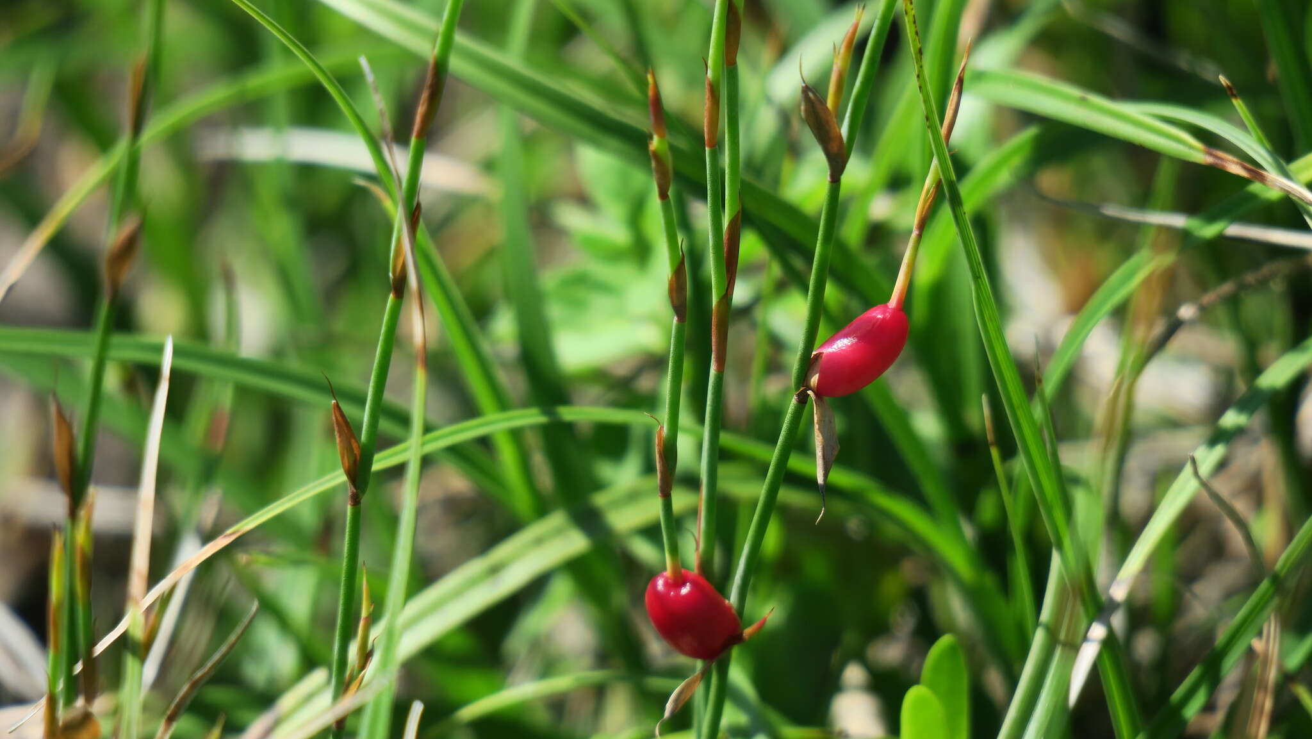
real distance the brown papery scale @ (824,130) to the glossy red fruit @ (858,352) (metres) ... 0.019
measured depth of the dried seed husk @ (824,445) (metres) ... 0.098
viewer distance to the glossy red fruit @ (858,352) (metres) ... 0.100
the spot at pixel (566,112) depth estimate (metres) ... 0.135
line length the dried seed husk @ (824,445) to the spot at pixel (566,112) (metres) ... 0.057
